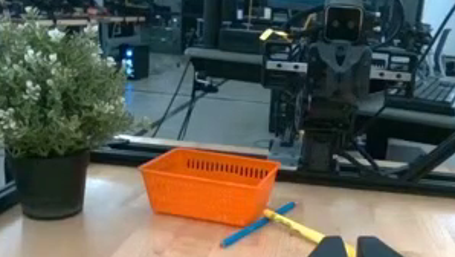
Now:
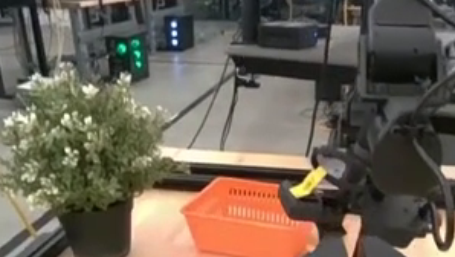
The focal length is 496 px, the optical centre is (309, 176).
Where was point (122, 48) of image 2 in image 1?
hidden
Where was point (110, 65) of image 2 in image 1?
hidden
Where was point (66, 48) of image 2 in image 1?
hidden
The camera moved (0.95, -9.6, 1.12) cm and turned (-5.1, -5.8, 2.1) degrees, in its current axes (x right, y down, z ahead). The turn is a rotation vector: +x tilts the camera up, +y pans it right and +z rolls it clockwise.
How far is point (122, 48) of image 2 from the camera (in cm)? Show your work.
Same point in image 1: hidden, so can't triangulate
Estimated depth ≈ 464.5 cm
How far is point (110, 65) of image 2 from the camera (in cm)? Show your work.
Same point in image 1: hidden, so can't triangulate
Estimated depth ≈ 468.5 cm
